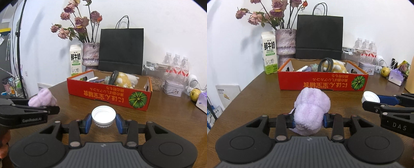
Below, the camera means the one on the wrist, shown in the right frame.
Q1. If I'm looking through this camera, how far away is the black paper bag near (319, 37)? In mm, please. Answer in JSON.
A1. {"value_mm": 465}

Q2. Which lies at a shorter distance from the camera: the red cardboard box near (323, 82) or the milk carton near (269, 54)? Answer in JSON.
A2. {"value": "red cardboard box"}

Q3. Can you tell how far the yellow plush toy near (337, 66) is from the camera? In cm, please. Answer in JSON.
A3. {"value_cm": 33.8}

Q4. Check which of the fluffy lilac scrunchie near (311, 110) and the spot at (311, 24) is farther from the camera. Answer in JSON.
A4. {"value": "spot at (311, 24)"}

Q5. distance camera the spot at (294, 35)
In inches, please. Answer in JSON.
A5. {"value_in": 18.4}

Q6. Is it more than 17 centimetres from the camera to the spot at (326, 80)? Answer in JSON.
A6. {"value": true}

